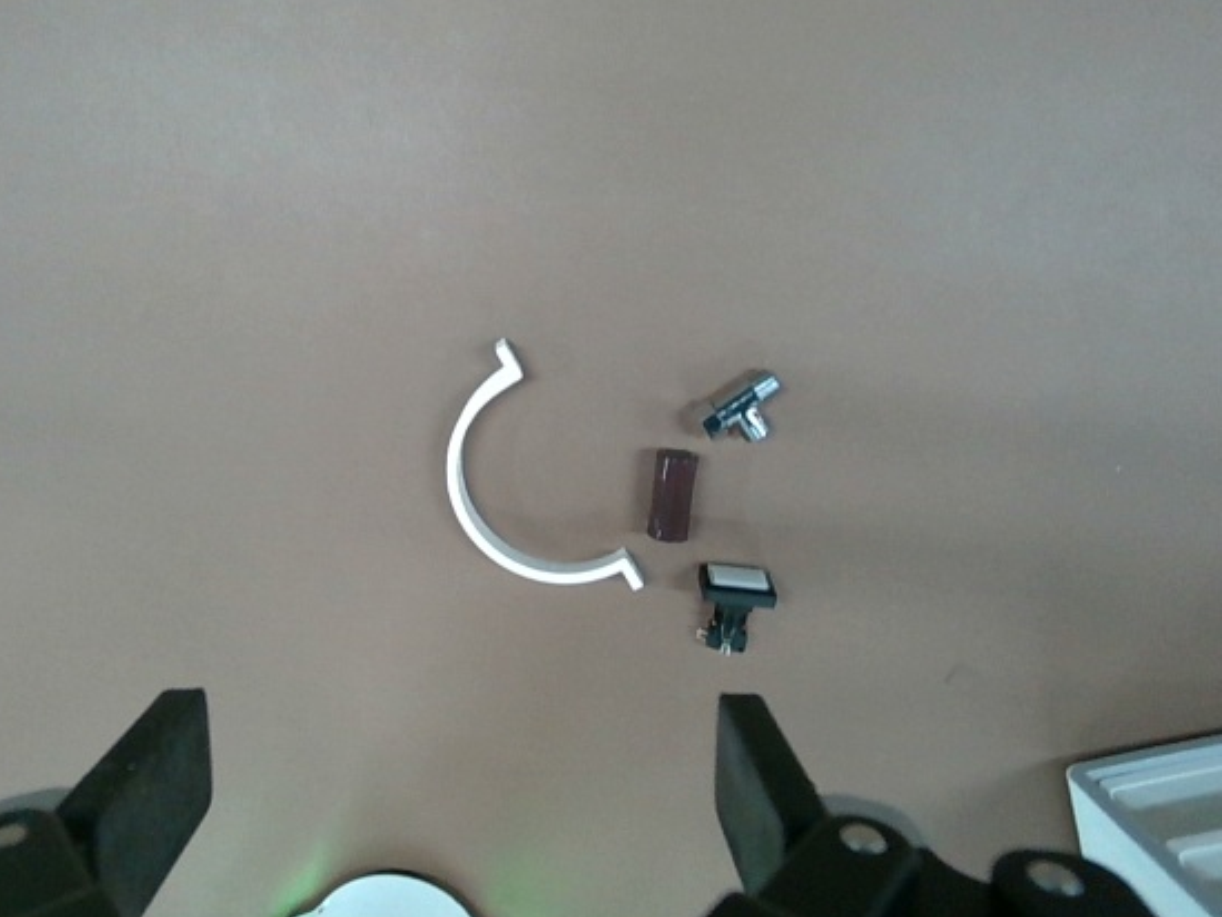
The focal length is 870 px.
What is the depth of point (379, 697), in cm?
66.8
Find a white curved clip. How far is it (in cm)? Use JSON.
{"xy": [611, 564], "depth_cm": 61.4}
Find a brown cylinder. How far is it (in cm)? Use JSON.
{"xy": [675, 468], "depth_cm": 59.2}
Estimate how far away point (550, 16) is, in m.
0.559
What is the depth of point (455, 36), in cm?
56.5
